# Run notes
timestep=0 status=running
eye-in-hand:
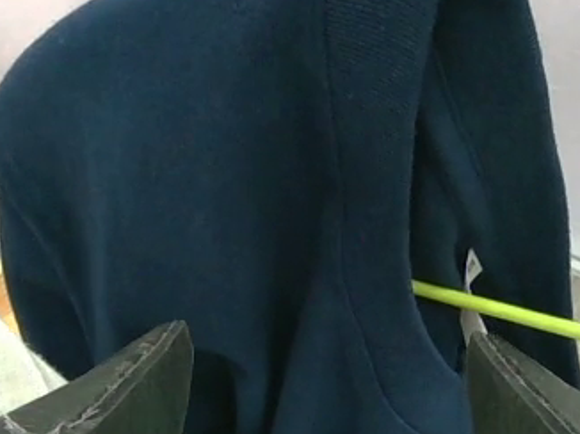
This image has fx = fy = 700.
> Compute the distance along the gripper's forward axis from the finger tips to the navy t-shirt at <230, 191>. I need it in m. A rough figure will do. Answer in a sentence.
Measured along the approach axis, the fingertips are short of the navy t-shirt at <230, 191> by 0.05m.
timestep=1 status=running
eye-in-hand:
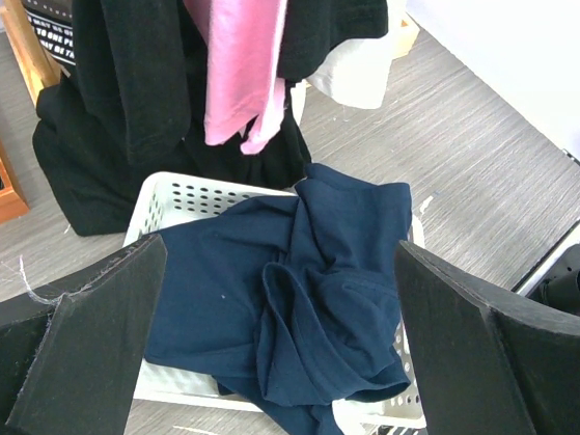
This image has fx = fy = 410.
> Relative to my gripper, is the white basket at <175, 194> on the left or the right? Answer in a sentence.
Compared with the jaws, the white basket at <175, 194> is off to the left.
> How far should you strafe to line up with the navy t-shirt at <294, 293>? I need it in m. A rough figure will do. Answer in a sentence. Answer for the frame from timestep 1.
With respect to the gripper tips, the lateral displacement of the navy t-shirt at <294, 293> is 0.01m to the right.
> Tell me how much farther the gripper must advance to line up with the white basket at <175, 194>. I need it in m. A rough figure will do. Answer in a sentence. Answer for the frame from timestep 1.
For the fingertips to be even with the white basket at <175, 194>, the arm must advance 0.20m.
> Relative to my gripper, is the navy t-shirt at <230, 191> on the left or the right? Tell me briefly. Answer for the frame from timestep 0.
The navy t-shirt at <230, 191> lies to the gripper's left.
